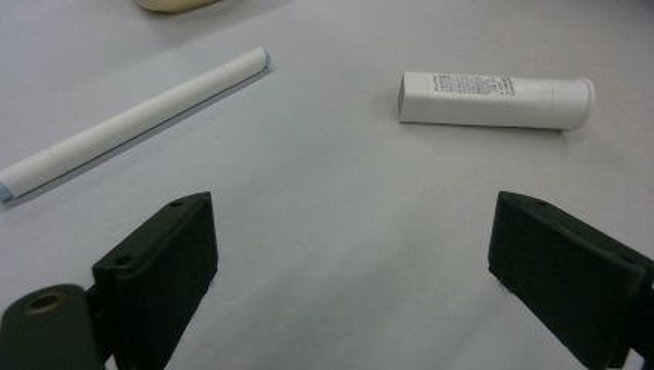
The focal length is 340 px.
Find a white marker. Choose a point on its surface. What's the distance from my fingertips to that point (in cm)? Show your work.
Where the fingertips would meet: at (355, 207), depth ≈ 11.4 cm
White marker: at (42, 167), depth ≈ 15.0 cm
Ahead = object depth − fingertip depth = 15.0 − 11.4 = 3.6 cm
Right of the fingertips ≈ -13.8 cm
Down from the fingertips ≈ -1.6 cm
Distance = √(ahead² + right² + down²) = √(3.6² + (-13.8)² + (-1.6)²) = 14.4 cm
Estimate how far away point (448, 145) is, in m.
0.173
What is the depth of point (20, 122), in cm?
17.6
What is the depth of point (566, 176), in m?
0.163
